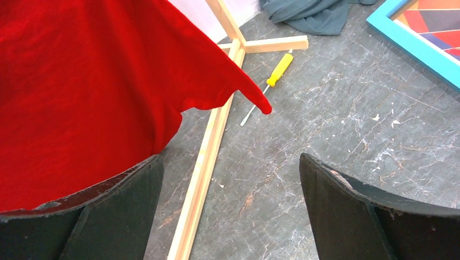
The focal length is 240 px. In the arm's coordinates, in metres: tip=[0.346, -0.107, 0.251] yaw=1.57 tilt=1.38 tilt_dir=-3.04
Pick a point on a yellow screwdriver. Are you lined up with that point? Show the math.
Yellow screwdriver: at (285, 62)
Going straight down, the gripper lands at: (304, 210)
Gap right in the image ~ 0.007 m, after correcting for the viewing angle (in raw pixels, the point is left of the landing spot)
Gap up in the image ~ 0.258 m
Image right, in the arm's axes = (cos(yaw), sin(yaw)) = (cos(1.57), sin(1.57)) = (0.001, 1.000)
Image up, in the arm's axes = (-sin(yaw), cos(yaw)) = (-1.000, 0.001)
Move = gap right * image right + gap up * image up = 0.007 * (0.001, 1.000) + 0.258 * (-1.000, 0.001) = (-0.258, 0.007) m
Goal = tip + move = (0.346, -0.107) + (-0.258, 0.007) = (0.088, -0.100) m
Distance to move = sqrt((-0.258)**2 + 0.007**2) = 0.258 m
Lined up (within 0.02 m)? 0.258 >= 0.02, so no
